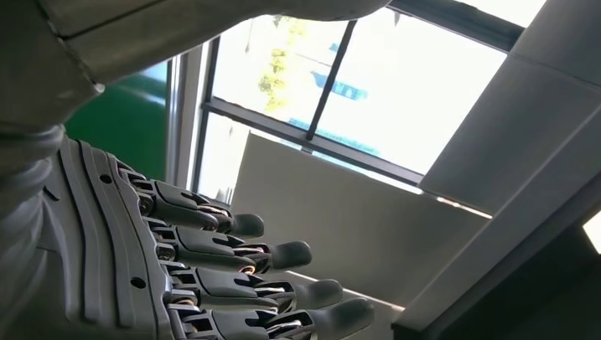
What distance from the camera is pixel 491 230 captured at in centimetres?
308.4

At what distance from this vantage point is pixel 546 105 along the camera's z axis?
256.8cm

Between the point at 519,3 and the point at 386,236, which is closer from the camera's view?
the point at 519,3

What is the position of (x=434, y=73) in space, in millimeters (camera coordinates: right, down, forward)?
(1006, -727, 2720)

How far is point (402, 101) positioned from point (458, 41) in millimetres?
573

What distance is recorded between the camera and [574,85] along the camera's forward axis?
2.469 meters

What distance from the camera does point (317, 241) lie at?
349.1 centimetres

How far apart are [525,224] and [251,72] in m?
2.596

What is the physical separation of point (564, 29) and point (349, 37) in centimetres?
138.1

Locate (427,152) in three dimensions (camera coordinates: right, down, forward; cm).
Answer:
(106.6, -14.4, 305.3)

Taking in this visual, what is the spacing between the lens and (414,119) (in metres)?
2.927

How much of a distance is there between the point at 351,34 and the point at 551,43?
1319mm

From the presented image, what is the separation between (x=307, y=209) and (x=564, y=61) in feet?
7.242

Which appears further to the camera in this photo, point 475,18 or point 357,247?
point 357,247

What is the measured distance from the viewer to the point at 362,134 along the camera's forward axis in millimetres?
3073

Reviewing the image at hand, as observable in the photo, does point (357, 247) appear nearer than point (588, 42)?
No

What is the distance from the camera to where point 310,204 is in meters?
3.265

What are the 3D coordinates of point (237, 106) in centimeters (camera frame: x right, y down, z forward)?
(-54.6, -54.9, 313.7)

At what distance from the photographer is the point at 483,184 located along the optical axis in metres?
2.963

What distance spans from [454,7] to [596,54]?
95.1 cm

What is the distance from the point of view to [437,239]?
327.7 cm
